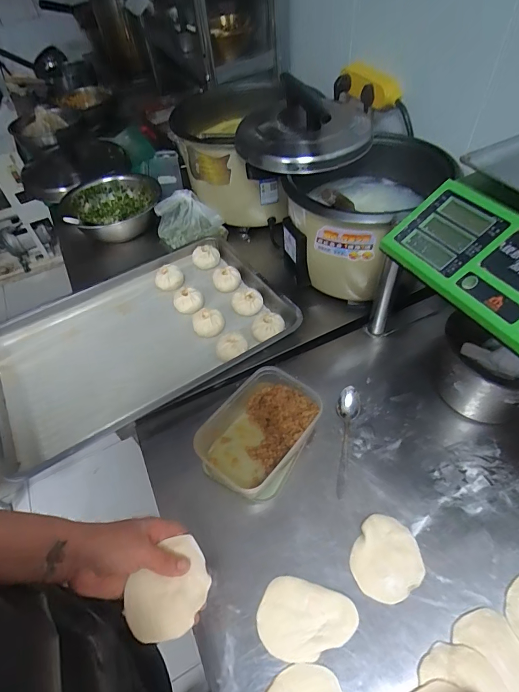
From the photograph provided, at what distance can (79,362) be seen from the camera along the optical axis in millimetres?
803

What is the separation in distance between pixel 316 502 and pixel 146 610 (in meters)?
0.276

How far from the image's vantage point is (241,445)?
641mm

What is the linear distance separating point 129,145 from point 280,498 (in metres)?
1.347

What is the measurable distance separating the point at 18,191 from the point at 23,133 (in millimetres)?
773

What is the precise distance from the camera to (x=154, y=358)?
2.630 feet

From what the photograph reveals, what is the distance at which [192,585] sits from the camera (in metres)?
0.416

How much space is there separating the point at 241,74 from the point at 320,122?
1.688 feet

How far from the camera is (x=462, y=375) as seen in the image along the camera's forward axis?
604 millimetres

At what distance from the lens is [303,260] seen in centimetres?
80.2

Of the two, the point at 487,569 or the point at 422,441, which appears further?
the point at 422,441

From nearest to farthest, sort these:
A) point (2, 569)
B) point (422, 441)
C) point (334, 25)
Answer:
point (2, 569), point (422, 441), point (334, 25)

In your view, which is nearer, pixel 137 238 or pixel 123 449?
pixel 137 238

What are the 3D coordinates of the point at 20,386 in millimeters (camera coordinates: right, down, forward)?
(-471, 81, 747)

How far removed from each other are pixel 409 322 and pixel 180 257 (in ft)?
1.833

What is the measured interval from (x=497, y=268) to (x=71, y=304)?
32.04 inches

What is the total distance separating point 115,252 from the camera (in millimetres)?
1058

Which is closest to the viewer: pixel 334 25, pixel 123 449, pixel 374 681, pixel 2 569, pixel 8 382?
pixel 2 569

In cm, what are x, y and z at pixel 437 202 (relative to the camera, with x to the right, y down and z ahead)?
(24.4, -19.6, 51.9)

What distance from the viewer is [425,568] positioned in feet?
1.699

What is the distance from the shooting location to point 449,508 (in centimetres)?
56.3

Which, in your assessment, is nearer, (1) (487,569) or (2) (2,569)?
(2) (2,569)

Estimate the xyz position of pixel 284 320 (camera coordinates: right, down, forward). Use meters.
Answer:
(0.052, -0.053, 0.788)
